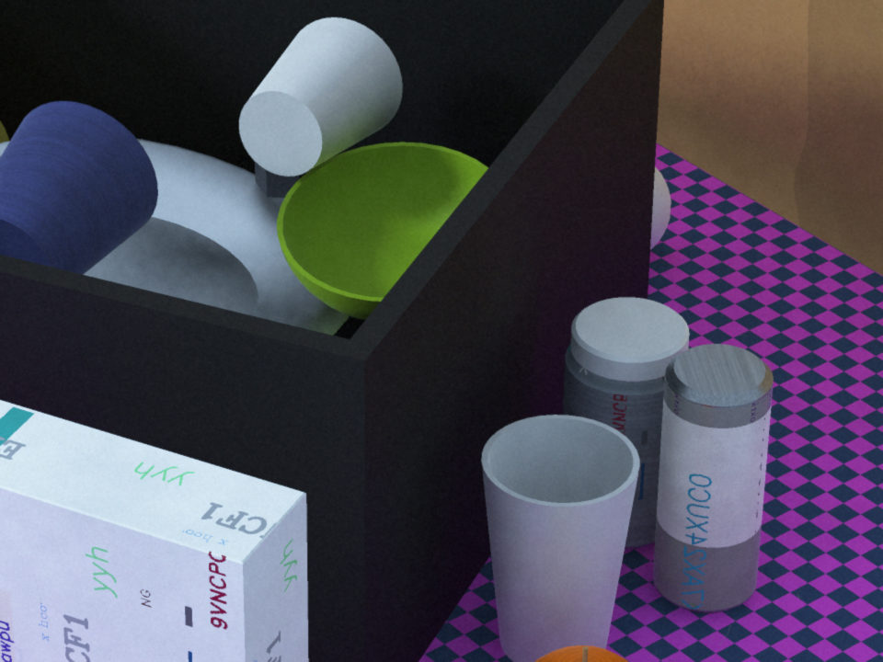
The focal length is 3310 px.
Compute the depth of the cup @ (73, 187) in camera coordinates. (in feet) The cup @ (73, 187) sits about 5.4 ft away.
Measure how far the bowl @ (370, 218) and the cup @ (73, 187) are from each other. (in feet) Roughly 0.6 ft in a straight line.
Please compute the straight-line distance between the surface at (372, 572) and the can @ (712, 477). (in feet) My estimate is 0.6 ft.
